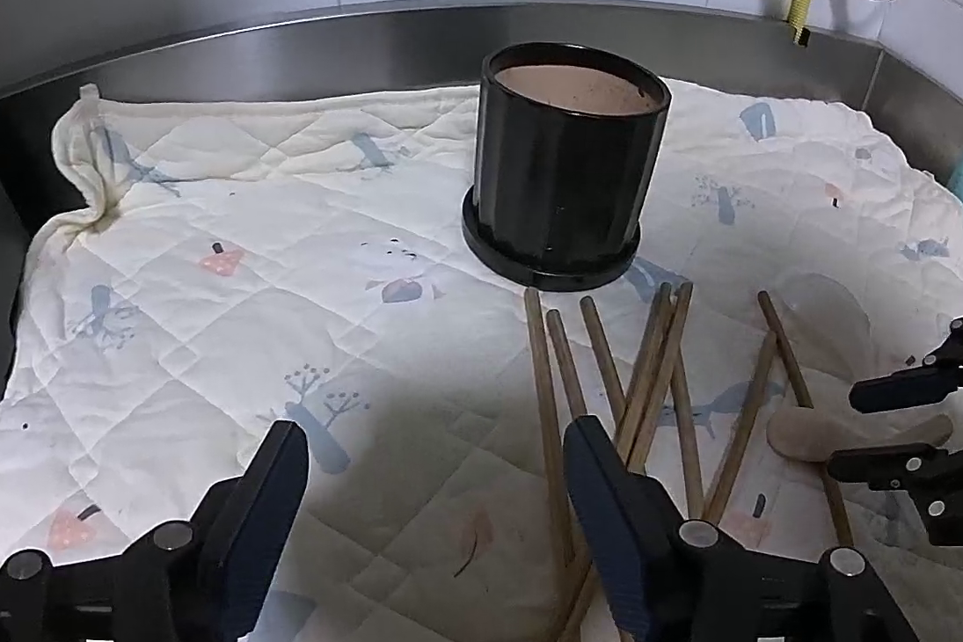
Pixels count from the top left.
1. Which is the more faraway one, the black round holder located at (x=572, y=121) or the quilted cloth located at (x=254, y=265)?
the quilted cloth
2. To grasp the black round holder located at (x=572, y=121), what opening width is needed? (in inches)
3.7 in
